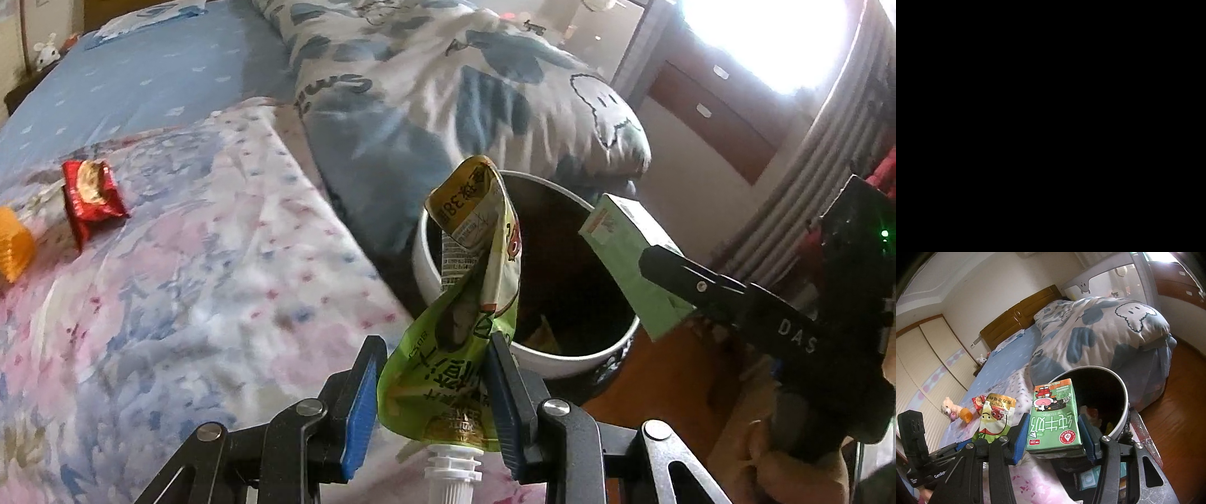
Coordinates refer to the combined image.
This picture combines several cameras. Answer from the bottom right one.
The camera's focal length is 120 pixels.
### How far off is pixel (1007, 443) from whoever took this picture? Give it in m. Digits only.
0.073

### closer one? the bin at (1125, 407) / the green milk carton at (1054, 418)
green milk carton

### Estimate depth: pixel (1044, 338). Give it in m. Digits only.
0.585

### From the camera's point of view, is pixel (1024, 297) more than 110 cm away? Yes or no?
yes

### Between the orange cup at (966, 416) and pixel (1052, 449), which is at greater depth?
orange cup at (966, 416)

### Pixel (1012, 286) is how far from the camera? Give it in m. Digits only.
1.592

